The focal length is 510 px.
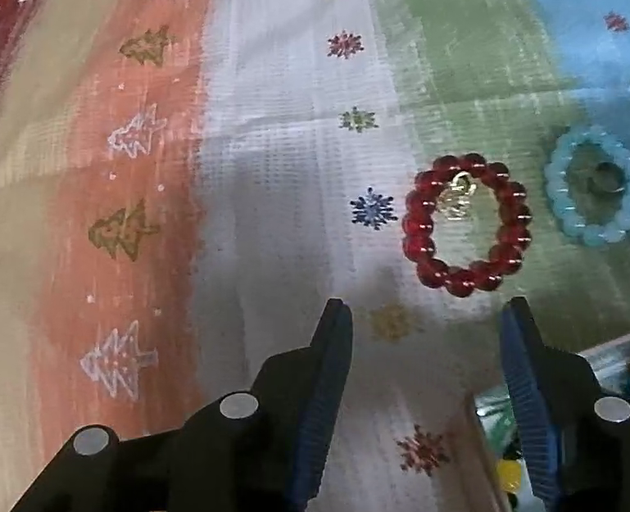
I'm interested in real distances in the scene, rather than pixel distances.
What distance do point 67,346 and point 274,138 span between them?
0.156 metres

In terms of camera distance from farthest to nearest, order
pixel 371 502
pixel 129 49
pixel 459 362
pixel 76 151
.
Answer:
pixel 129 49
pixel 76 151
pixel 459 362
pixel 371 502

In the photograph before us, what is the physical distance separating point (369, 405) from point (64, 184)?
0.212m

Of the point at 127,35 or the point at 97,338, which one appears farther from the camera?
the point at 127,35

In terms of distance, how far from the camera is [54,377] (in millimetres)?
224

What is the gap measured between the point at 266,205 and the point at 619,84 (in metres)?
0.227

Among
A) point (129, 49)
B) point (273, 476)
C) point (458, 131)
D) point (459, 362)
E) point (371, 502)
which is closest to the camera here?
point (273, 476)

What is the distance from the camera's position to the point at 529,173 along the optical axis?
0.245 metres

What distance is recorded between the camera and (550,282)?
0.725ft

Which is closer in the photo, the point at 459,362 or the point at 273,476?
the point at 273,476

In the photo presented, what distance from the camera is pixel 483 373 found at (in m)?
0.208

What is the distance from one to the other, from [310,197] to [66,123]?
0.177 m

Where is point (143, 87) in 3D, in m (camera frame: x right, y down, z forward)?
(-0.113, -0.102, 0.297)

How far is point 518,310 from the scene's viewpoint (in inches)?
4.25

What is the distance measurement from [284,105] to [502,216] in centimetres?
13.6

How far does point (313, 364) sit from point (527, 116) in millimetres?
223

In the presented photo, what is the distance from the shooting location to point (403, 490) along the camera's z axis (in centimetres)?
19.0

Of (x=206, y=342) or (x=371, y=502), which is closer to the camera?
(x=371, y=502)

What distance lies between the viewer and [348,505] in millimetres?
189

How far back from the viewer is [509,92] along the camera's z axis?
26.7 cm

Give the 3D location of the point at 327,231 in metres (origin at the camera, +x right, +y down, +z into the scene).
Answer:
(0.006, -0.012, 0.244)

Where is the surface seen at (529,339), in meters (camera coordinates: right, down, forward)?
(0.043, 0.018, 0.096)

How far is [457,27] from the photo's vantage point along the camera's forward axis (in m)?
0.291
